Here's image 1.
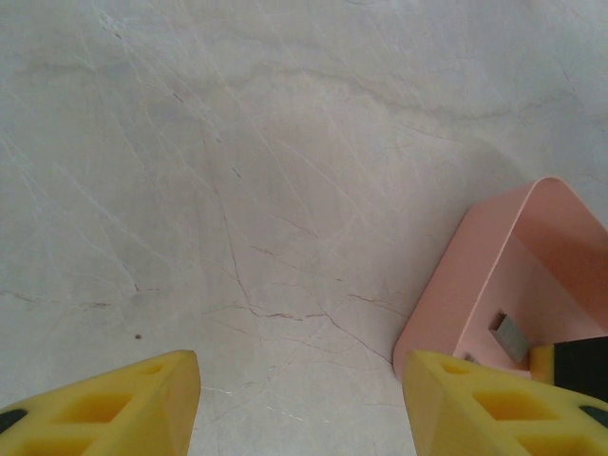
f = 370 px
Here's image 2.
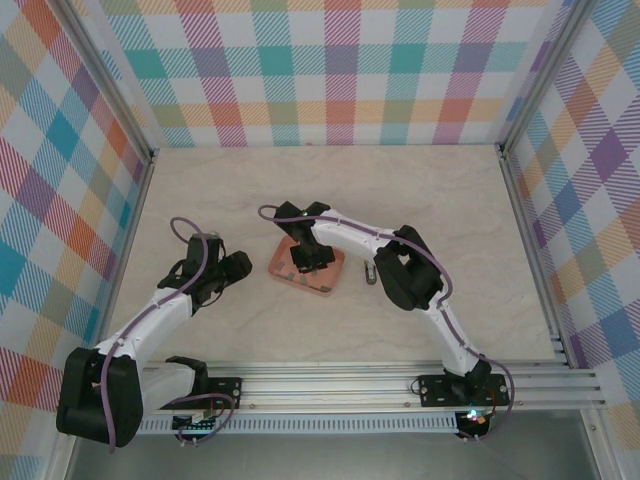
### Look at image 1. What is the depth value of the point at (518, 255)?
22.7 cm

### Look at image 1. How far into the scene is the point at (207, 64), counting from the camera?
16.3 cm

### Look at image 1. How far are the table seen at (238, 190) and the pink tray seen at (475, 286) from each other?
11.0 cm

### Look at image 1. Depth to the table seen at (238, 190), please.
16.2 cm

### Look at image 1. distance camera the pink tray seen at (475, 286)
15.9 cm

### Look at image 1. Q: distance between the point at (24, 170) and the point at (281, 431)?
14.3 cm

